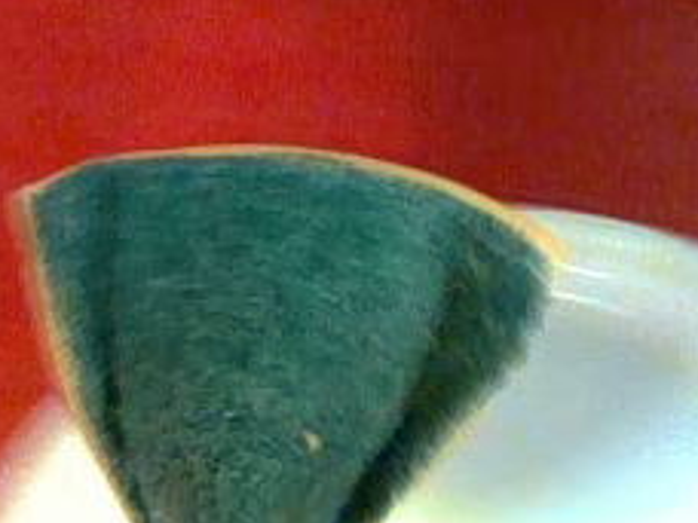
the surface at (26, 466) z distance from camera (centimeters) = 16.9
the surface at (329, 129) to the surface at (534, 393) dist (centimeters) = 6.1
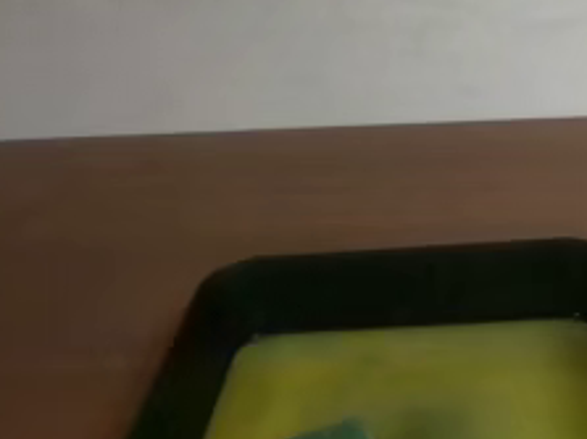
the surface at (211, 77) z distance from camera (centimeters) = 64.7
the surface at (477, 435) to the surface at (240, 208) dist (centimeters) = 25.3
